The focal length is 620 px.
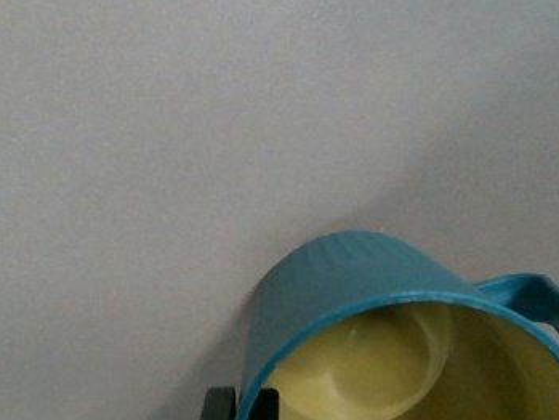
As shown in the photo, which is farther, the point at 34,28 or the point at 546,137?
the point at 546,137

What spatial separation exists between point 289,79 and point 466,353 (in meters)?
0.113

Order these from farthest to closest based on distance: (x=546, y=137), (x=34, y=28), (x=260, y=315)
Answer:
(x=546, y=137) > (x=34, y=28) > (x=260, y=315)

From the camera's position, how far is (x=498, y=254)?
0.242 metres

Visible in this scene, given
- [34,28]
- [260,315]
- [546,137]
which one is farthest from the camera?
[546,137]

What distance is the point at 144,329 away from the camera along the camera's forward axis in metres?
0.233

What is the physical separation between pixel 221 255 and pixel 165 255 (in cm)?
2.1

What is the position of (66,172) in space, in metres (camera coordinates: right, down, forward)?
(-0.077, -0.014, 0.223)

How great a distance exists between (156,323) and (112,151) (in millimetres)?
65

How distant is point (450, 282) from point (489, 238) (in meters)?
0.100

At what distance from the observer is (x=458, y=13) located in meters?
0.228

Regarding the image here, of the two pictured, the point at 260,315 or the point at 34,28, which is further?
the point at 34,28

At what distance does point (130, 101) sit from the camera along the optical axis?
22.2 centimetres

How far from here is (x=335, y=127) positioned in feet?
0.753

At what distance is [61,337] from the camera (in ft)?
0.754

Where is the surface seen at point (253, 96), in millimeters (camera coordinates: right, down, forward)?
(-9, -41, 225)

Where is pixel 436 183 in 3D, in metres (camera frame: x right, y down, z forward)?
(0.060, -0.010, 0.236)

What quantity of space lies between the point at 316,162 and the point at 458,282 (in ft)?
0.296

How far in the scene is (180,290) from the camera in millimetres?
232

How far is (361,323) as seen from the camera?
0.713 ft

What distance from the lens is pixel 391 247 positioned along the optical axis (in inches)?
8.20

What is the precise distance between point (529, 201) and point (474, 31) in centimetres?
6.9
